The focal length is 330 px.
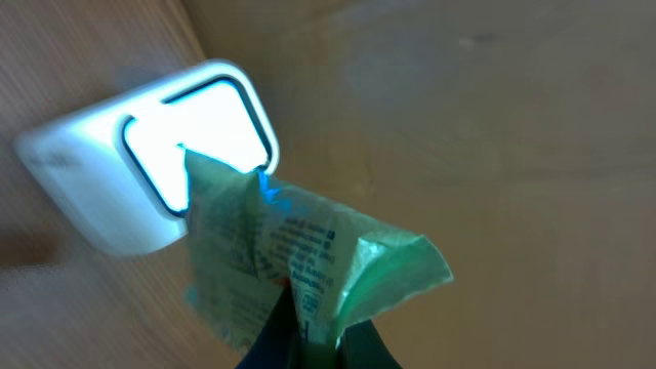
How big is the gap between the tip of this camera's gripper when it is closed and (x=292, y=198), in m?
0.032

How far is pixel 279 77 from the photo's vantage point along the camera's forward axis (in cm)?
29.4

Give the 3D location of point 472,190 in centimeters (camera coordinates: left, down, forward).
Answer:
(-11.5, 0.6, 26.0)

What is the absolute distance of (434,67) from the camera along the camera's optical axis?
0.229 m

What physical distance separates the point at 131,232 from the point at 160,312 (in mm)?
91

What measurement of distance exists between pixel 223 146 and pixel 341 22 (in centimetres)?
12.7

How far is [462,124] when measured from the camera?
238mm

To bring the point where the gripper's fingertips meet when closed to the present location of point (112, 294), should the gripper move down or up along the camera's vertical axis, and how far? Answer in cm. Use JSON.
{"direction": "down", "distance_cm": 4.2}

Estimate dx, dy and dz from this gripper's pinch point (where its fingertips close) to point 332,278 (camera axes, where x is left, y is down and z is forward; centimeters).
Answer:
(-0.2, -1.3, -1.9)

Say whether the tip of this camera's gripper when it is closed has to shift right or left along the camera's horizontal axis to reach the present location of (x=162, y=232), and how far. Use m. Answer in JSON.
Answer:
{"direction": "left", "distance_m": 0.097}

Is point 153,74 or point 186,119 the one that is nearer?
point 186,119

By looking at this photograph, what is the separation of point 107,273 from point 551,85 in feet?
1.025

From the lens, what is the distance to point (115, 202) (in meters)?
0.185

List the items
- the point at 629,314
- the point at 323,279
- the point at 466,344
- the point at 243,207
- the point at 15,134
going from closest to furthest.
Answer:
the point at 323,279 < the point at 243,207 < the point at 15,134 < the point at 629,314 < the point at 466,344

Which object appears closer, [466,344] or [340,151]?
[340,151]

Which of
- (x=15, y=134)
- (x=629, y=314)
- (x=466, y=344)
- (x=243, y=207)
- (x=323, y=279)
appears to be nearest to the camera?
(x=323, y=279)

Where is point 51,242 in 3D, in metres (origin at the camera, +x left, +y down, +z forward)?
(0.166, 0.036, 0.200)

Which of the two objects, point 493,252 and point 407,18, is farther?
point 493,252

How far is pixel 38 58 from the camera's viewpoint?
19.9cm

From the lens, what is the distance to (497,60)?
20.9 cm

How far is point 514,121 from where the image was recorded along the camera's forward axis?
22.2 cm

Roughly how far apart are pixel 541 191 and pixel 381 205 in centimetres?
12.7

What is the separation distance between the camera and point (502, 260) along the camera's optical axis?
0.911 ft

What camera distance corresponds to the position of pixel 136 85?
24.5 centimetres

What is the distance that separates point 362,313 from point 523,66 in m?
0.199

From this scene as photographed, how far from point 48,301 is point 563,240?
347 millimetres

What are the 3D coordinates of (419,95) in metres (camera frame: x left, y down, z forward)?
(-0.069, -0.064, 0.243)
